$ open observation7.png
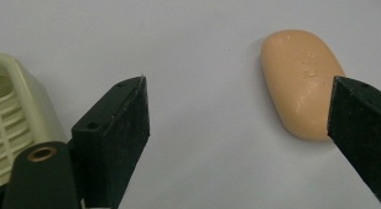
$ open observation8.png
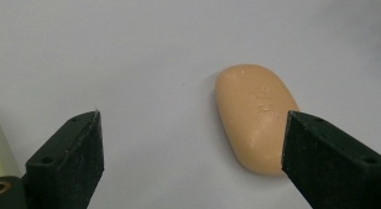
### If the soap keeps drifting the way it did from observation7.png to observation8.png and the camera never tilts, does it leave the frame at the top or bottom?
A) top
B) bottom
B) bottom

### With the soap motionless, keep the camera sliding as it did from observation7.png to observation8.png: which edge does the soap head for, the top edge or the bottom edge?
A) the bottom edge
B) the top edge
A) the bottom edge

